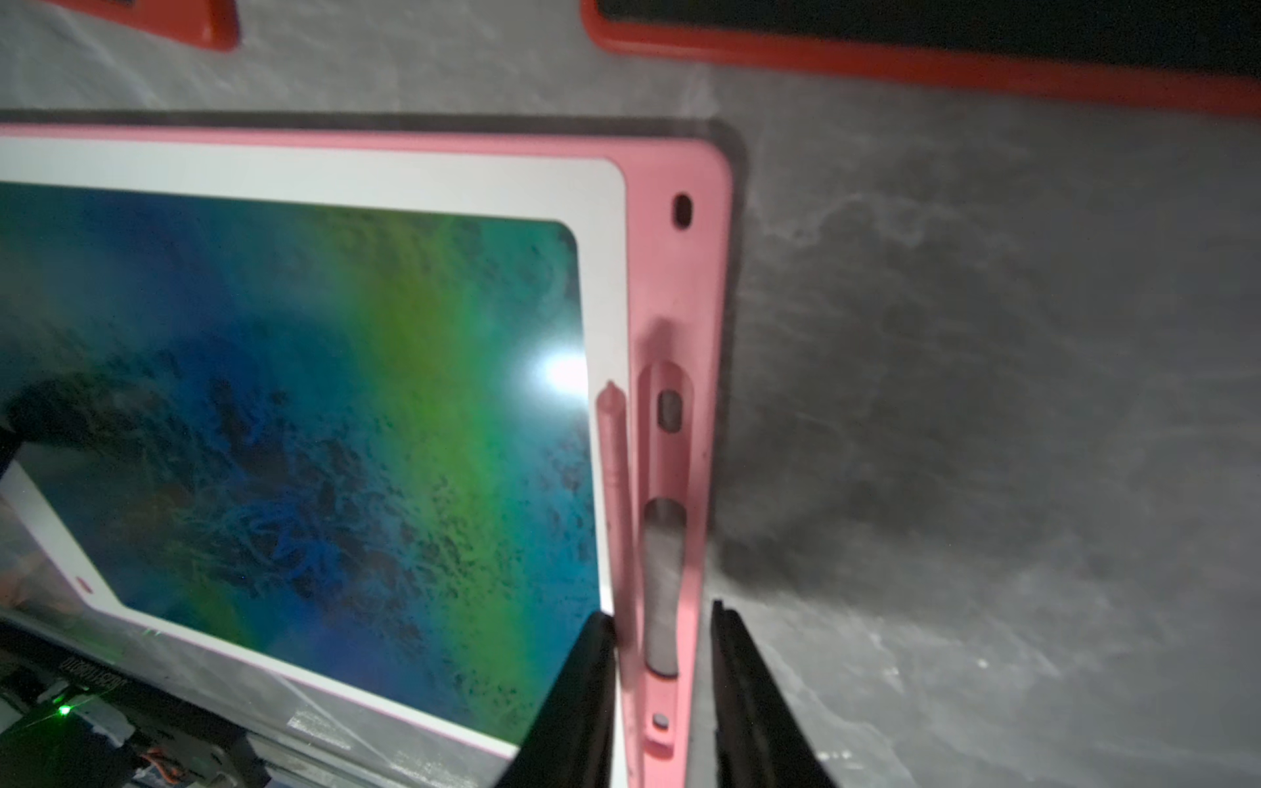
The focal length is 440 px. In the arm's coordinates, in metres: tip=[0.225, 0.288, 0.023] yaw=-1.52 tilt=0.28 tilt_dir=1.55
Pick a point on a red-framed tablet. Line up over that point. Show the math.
Red-framed tablet: pixel (632, 34)
Going straight down, the gripper lands at: (646, 614)
Gap right in the image ≈ -0.005 m
Gap up in the image ≈ 0.101 m
Image right, in the arm's axes = (cos(yaw), sin(yaw)) = (cos(-1.52), sin(-1.52)) = (0.051, -0.999)
Image up, in the arm's axes = (-sin(yaw), cos(yaw)) = (0.999, 0.051)
Move = gap right × image right + gap up × image up = -0.005 × (0.051, -0.999) + 0.101 × (0.999, 0.051) = (0.101, 0.010) m
Goal = tip + move = (0.225, 0.288) + (0.101, 0.010) = (0.326, 0.298) m
Distance to move = √(0.101² + 0.010²) = 0.101 m
Lined up already (within 0.02 m)? 0.101 ≥ 0.02, so no
